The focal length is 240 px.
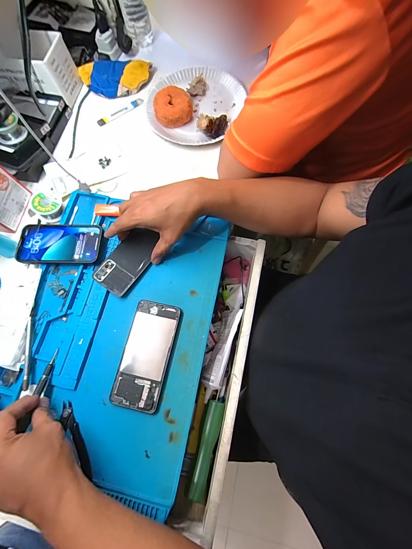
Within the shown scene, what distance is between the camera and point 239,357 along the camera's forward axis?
409 mm

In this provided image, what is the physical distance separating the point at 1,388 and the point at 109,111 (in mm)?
594

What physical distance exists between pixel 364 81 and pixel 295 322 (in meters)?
0.303

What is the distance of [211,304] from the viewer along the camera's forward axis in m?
0.414

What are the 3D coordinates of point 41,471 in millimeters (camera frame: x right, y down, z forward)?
(-178, 213, 263)

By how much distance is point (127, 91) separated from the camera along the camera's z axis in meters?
0.572

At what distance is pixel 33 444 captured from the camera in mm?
282

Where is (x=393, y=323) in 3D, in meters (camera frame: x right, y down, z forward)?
(0.158, 0.042, 0.205)

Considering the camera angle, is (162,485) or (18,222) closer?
(162,485)

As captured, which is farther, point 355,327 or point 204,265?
point 204,265

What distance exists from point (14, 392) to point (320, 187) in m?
0.579

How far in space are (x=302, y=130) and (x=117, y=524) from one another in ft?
1.725

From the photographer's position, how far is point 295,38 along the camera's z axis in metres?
0.275

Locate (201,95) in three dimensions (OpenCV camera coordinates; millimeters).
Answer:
(-10, -415, 562)

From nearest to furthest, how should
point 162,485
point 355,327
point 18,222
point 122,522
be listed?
point 355,327
point 122,522
point 162,485
point 18,222

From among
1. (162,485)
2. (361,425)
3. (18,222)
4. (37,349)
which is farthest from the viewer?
(18,222)

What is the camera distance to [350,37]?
0.840ft

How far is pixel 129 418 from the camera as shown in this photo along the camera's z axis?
0.365m

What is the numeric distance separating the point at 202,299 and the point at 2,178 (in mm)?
416

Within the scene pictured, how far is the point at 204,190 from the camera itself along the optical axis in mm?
355

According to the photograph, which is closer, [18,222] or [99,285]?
[99,285]

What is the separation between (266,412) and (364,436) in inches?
5.90

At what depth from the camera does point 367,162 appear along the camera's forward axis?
0.473m
